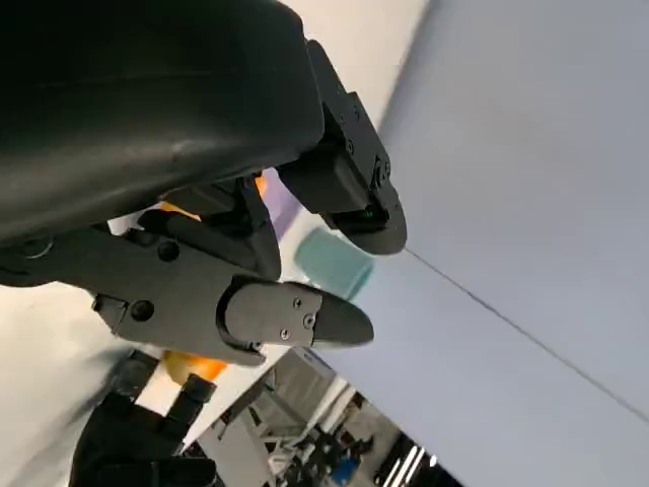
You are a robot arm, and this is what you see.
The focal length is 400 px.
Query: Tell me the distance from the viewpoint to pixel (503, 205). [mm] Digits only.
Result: 513
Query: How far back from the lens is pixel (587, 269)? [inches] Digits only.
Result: 18.9
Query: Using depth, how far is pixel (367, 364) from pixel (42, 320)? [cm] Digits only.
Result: 60.9
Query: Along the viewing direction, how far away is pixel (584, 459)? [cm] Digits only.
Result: 57.3
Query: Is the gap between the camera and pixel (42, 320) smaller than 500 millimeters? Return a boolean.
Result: true
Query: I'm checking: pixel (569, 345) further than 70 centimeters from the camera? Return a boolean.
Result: false
